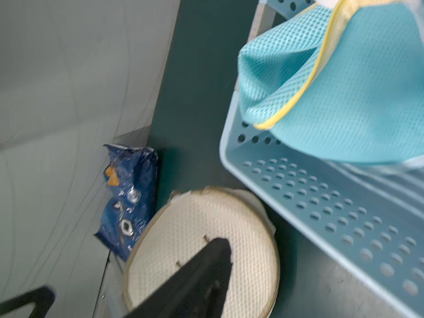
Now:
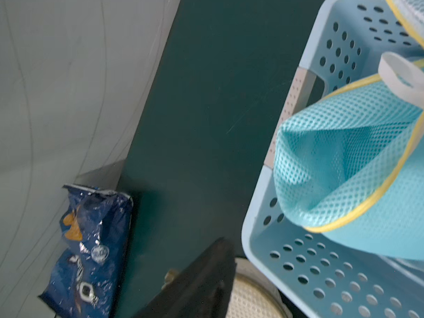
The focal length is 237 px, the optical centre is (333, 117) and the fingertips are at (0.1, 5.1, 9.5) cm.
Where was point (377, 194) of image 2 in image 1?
[306, 84]
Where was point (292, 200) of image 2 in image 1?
[248, 106]
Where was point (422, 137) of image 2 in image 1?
[339, 36]
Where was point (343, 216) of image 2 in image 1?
[281, 106]
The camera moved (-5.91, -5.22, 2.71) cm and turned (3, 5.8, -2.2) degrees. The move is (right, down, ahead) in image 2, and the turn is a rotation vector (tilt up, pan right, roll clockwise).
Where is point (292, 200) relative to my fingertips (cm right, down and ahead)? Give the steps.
Same point in image 1: (248, 106)
Lens distortion: small, but non-square pixels can throw off triangulation
Depth by eye ≈ 14.9 cm
Right of the camera ≈ -2.6 cm
Down from the camera ≈ 4.8 cm
From the fingertips = (right, down, depth) - fingertips = (-2.6, 4.8, 14.9) - (0.1, 5.1, 9.5) = (-2.7, -0.3, 5.4) cm
Between the fingers? no
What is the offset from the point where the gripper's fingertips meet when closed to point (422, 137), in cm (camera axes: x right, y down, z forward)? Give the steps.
Same point in image 1: (339, 36)
Lens distortion: small
With the camera's turn undone = (339, 36) rotated by (-3, -5.8, 2.2) degrees = (318, 49)
Disparity in x = 318 - 422 = -104 px
Pixels from centre = 318 - 333 = -15 px
Depth = (focal length * move right - pixels from centre * move ahead) / disparity = (237 * (-5.91) - (-15) * 2.71) / (-104) = (-1400.67 - (-40.65)) / (-104) = -1360.02 / (-104) = 13.1 cm
Right of the camera = (x - centre x) * depth / focal length = (422 - 333) * 13.1 / 237 = 4.9 cm
Down from the camera = (y - centre y) * depth / focal length = (137 - 117) * 13.1 / 237 = 1.1 cm
From the fingertips = (right, down, depth) - fingertips = (4.9, 1.1, 13.1) - (0.1, 5.1, 9.5) = (4.8, -4.0, 3.6) cm
Between the fingers? no
